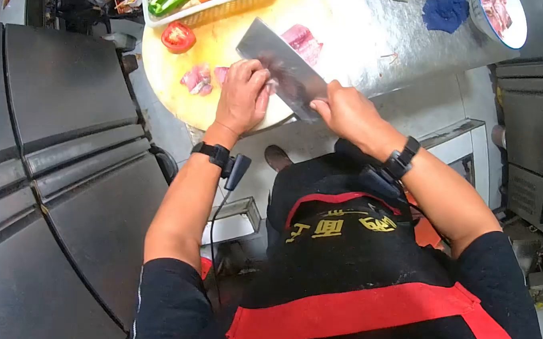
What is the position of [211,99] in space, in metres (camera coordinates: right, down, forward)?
(-0.122, -0.140, 0.471)

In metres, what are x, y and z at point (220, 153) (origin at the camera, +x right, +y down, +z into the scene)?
(-0.085, -0.026, 0.408)

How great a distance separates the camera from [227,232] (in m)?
1.27

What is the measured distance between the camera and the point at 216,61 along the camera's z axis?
451 millimetres

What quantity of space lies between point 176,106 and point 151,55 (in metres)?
0.14

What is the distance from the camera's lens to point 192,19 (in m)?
0.43

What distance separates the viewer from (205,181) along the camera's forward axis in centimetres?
37.1

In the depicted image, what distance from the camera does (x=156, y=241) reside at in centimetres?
30.2

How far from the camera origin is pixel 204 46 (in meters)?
0.45

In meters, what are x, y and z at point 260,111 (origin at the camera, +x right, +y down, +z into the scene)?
(-0.020, -0.105, 0.439)

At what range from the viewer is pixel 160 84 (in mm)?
475

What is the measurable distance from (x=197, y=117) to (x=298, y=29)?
0.27 metres

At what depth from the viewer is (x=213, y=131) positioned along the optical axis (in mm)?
438

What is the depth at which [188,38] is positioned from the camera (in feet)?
1.38

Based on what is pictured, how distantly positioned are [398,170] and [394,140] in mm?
42

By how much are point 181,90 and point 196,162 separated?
189 mm
